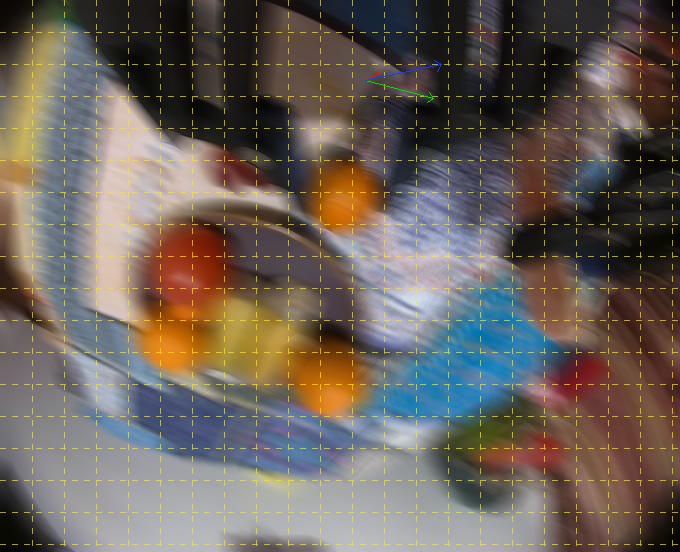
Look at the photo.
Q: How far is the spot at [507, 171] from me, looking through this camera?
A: roughly 154 mm
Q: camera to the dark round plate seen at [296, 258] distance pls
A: roughly 165 mm
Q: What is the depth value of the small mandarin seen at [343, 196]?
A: roughly 97 mm
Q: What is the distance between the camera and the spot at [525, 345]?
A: roughly 266 mm
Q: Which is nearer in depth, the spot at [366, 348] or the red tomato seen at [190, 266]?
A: the red tomato seen at [190, 266]
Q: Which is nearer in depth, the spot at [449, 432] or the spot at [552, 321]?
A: the spot at [552, 321]
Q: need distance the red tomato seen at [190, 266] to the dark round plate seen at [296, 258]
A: roughly 68 mm
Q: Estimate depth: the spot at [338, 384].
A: roughly 178 mm
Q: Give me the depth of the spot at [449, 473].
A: roughly 1046 mm
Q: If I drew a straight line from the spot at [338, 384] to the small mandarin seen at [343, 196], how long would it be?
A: roughly 137 mm
